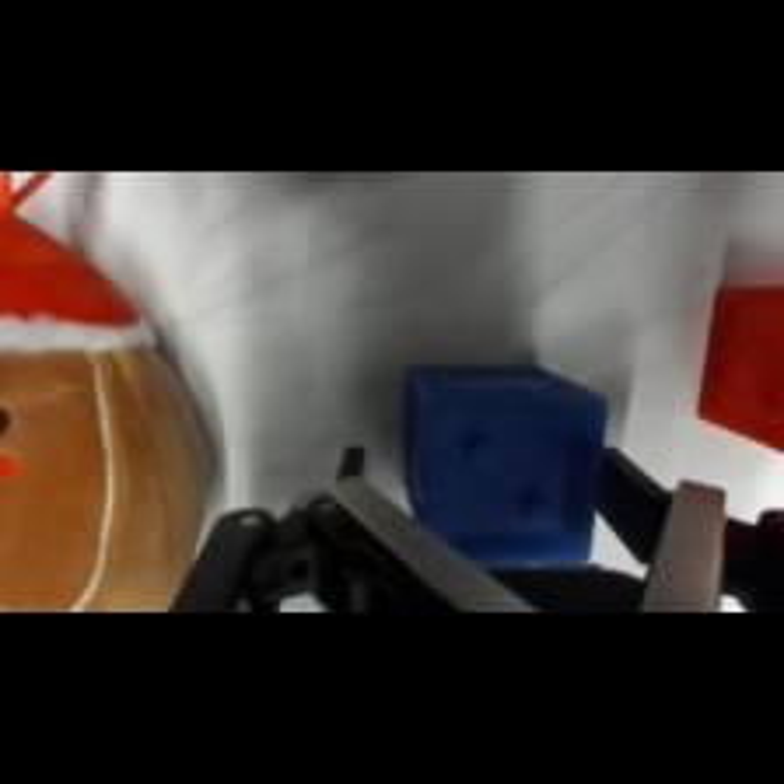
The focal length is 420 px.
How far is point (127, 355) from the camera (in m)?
0.123
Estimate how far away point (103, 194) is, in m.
0.150
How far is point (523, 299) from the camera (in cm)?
16.7
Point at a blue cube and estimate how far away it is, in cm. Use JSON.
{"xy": [505, 463], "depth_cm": 12.9}
